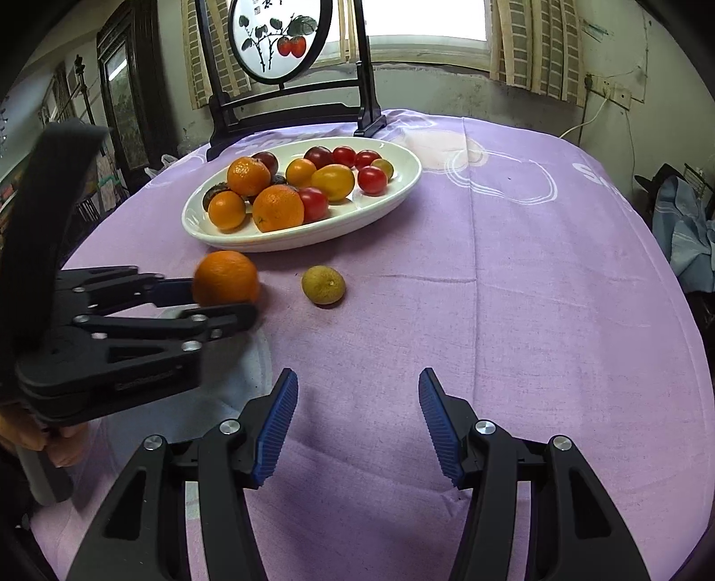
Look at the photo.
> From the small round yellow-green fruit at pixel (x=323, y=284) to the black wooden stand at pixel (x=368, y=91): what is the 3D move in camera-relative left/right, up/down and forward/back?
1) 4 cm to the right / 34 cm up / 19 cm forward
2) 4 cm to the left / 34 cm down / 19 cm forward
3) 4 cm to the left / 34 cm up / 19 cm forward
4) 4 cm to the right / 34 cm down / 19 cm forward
1) 4 cm to the right / 34 cm up / 19 cm forward
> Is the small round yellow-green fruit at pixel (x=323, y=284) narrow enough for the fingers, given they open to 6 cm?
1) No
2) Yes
2) Yes
